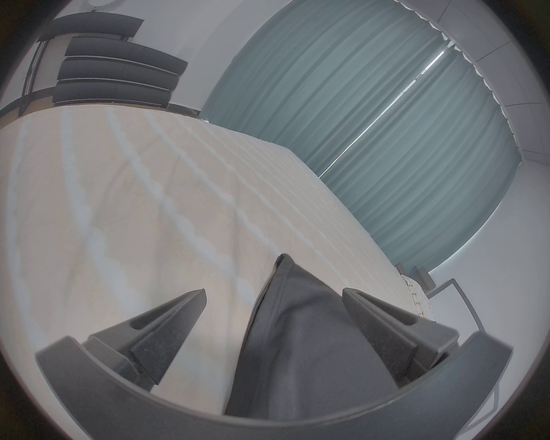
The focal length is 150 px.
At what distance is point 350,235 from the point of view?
548 mm

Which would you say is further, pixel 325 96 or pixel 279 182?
pixel 325 96

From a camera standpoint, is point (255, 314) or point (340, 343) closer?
point (255, 314)

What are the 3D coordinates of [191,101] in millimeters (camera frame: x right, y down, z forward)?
(-993, -1408, 1332)

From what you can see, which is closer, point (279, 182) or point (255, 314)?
point (255, 314)

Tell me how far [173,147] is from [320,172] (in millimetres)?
1286

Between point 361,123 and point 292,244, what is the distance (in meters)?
1.404

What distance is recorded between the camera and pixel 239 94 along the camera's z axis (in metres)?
1.319

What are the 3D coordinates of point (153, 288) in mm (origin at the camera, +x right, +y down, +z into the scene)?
(-85, 48, 80)

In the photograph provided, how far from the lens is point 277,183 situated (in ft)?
1.244

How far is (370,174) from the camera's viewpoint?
1.150 m

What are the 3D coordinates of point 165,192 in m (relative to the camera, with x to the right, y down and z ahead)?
(-0.119, -0.029, 0.137)

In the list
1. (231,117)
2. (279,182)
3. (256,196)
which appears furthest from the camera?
(231,117)

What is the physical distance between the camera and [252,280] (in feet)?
0.470

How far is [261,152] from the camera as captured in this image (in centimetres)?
51.1

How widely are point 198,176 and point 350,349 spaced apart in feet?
1.042

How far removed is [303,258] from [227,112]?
188.1 centimetres

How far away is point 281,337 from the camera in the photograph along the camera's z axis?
0.110 m

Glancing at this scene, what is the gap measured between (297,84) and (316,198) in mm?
1343

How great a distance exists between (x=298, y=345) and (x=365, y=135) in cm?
149.4

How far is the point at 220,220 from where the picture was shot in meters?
0.168

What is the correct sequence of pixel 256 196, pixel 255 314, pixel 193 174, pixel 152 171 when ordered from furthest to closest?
pixel 256 196 → pixel 193 174 → pixel 152 171 → pixel 255 314

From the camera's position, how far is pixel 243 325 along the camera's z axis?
10.5 cm
